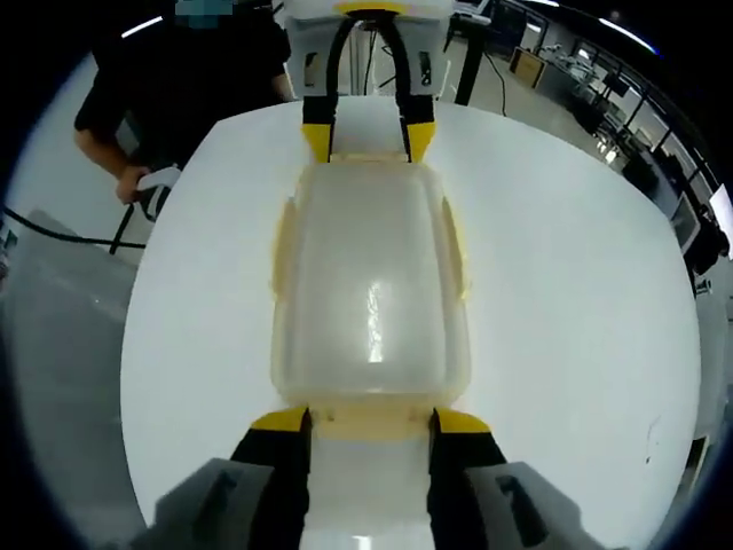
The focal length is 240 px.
**Which would the camera see as farther away: the table near (573, 285) or the container near (369, 285)?**
The table lies farther out.

**Find the depth of the point at (481, 202). In centimeters, please.**
Roughly 17.4 centimetres.

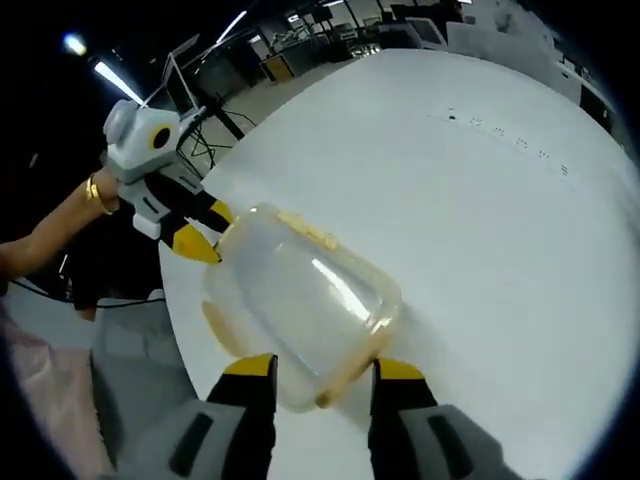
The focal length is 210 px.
**Which would the camera see as farther away: the point at (321, 436) or the point at (385, 127)?**
The point at (385, 127) lies farther out.

**Find the depth of the point at (423, 312). In centimeters, please.**
Roughly 16.6 centimetres.

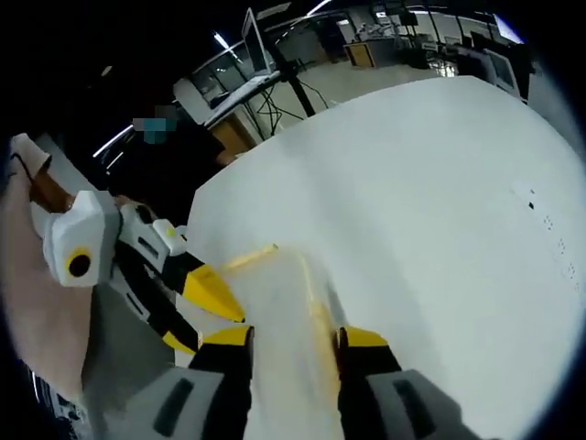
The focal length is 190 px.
**Which would the camera see as farther away: the point at (224, 209) or the desk near (421, 202)?**
The point at (224, 209) lies farther out.

**Find the depth of the blurred container near (287, 303). In centimeters, please.**
Roughly 20.4 centimetres.

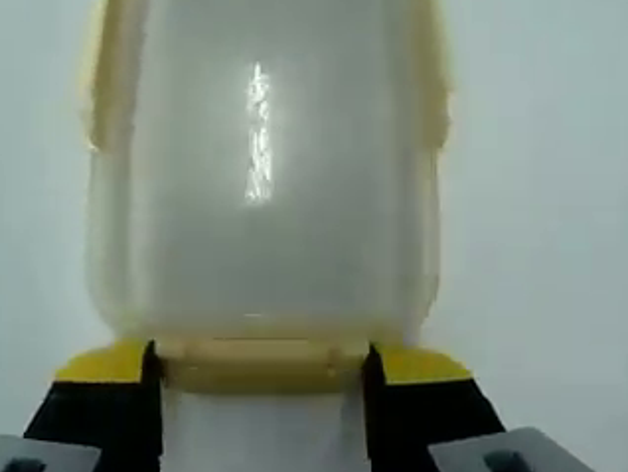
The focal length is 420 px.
**Which would the camera see as farther away: the point at (603, 56) or the yellow end latch near (263, 368)?**
The point at (603, 56) lies farther out.

**Find the depth of the point at (352, 81). In centimeters, please.**
Roughly 13.5 centimetres.

